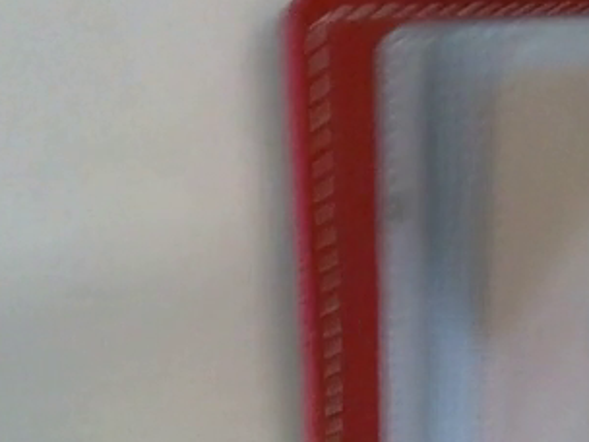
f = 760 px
Seen from the camera, the point at (225, 392) lies at a depth of 4.0 inches.
The picture puts the point at (588, 177) at a depth of 4.1 inches.
Looking through the camera, the point at (365, 183) is about 3.7 inches away.
The camera is separated from the point at (223, 24) by 3.5 inches.
The estimated depth of the point at (84, 208) from the camera is 3.5 inches.
